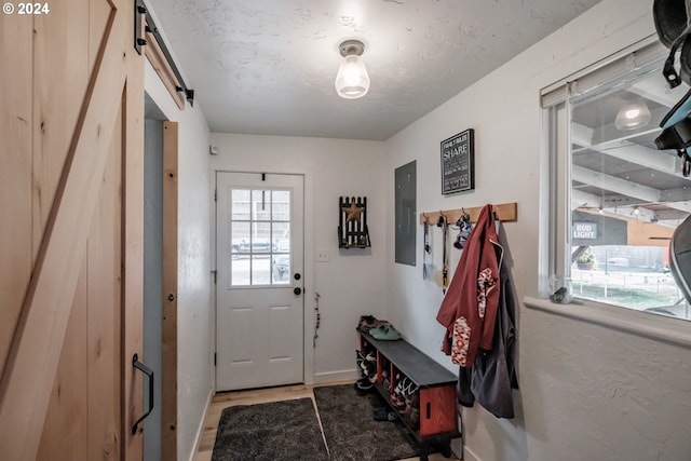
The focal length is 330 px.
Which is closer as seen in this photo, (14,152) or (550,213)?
(14,152)

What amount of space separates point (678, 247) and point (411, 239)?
192 centimetres

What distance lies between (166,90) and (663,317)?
2.26 metres

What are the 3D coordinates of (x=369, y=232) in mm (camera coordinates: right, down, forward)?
(241, 21, 3287)

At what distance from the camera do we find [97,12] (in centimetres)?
79

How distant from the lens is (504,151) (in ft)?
5.82

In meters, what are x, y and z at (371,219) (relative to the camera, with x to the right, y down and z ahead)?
(0.26, -0.11, 3.29)

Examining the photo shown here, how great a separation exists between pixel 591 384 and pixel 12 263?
180 centimetres

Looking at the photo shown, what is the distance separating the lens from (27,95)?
0.57 metres

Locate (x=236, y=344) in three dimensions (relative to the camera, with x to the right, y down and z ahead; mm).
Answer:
(-984, 1038, 3004)

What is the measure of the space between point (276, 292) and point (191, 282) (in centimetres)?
107

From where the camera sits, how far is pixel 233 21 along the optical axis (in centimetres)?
140

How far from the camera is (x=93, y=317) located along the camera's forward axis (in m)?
0.77

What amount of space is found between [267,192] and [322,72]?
1472 mm

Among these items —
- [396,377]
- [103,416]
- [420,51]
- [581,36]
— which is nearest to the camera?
[103,416]

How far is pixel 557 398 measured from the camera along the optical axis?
1.46m

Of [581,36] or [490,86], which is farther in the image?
[490,86]

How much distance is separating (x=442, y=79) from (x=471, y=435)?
2.16m

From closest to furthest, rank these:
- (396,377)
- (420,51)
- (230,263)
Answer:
(420,51) → (396,377) → (230,263)

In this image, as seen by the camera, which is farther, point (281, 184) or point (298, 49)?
point (281, 184)

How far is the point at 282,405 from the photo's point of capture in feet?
8.98

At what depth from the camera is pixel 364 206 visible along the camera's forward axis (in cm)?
322

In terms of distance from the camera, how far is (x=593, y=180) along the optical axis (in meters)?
1.47
